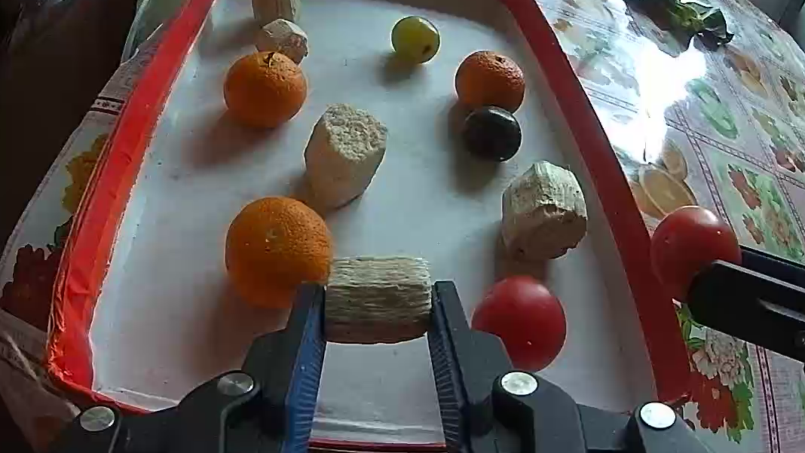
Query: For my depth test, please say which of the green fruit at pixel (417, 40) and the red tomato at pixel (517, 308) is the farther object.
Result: The green fruit.
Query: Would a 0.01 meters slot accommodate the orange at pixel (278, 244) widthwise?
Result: No.
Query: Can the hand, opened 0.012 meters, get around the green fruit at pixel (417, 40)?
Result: No.
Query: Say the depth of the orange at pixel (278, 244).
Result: 0.128 meters.
